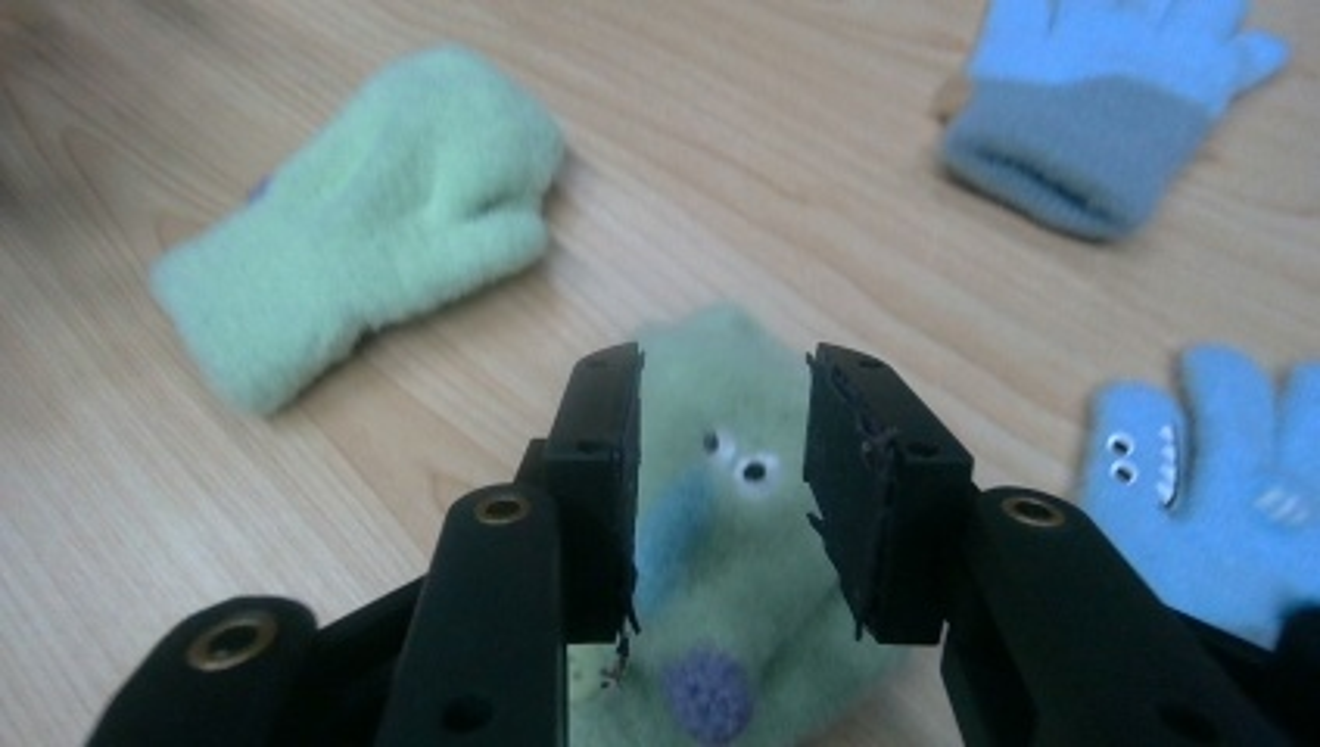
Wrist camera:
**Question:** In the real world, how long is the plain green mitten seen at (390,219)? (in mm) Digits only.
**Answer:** 108

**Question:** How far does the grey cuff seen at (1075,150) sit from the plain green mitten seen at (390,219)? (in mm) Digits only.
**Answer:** 185

